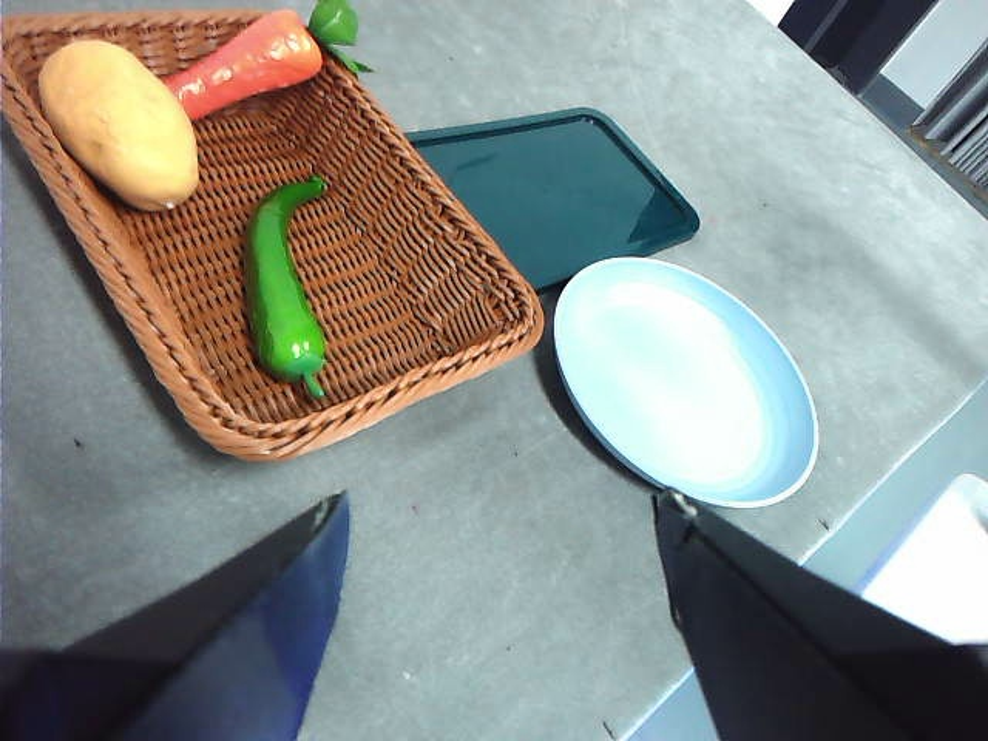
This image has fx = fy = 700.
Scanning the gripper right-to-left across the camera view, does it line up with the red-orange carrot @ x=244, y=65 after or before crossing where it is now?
after
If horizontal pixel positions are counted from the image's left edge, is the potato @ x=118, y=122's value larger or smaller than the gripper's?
smaller
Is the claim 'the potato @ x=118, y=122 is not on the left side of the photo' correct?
no
